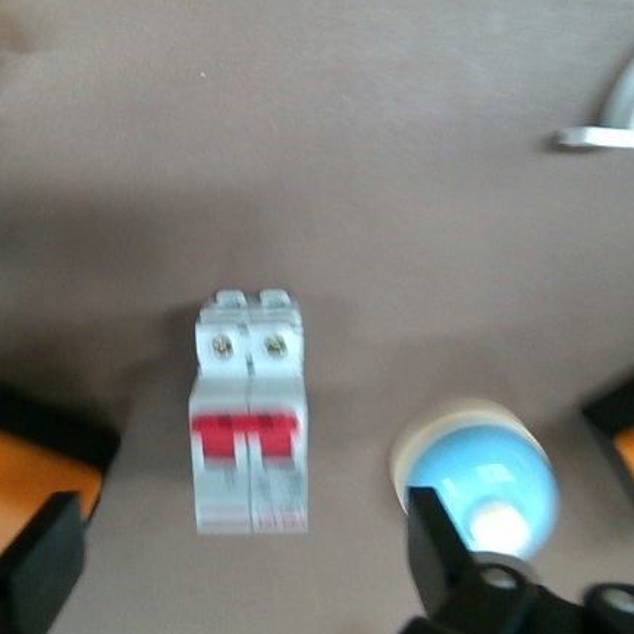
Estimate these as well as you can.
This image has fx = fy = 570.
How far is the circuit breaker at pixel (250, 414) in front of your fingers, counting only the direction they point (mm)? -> 10 millimetres
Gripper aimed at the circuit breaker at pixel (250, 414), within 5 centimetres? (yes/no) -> Yes
